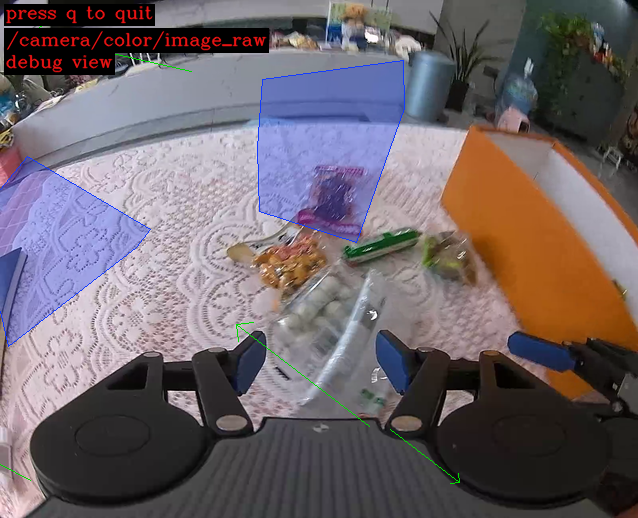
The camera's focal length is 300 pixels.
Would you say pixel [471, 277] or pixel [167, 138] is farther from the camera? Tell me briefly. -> The more distant is pixel [167, 138].
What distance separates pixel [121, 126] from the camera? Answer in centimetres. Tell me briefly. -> Somewhere near 126.5 centimeters.
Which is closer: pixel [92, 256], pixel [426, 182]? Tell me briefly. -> It's pixel [92, 256].
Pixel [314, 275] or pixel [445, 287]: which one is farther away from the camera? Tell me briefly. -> Pixel [445, 287] sits farther back.
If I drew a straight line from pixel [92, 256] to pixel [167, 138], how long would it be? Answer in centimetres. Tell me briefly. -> About 123.0 centimeters.
